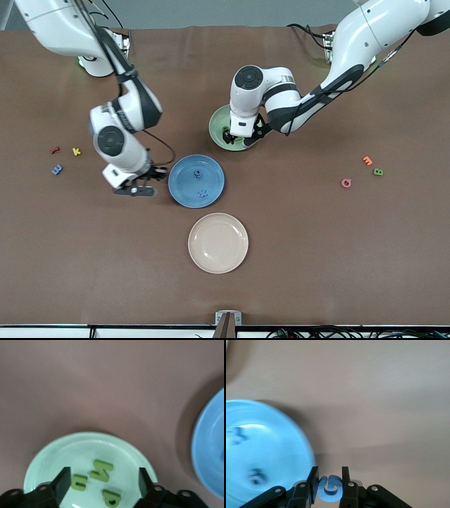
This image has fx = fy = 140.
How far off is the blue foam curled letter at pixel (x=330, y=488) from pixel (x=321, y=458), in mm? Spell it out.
Seventy-eight millimetres.
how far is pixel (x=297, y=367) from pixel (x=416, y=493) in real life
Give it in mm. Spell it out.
Two hundred eighty-four millimetres.
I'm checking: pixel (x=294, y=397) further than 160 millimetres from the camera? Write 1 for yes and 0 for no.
1
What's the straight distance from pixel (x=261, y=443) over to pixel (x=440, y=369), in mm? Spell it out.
Two hundred ninety millimetres.
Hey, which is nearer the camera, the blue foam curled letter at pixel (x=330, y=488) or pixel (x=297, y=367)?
The blue foam curled letter at pixel (x=330, y=488).
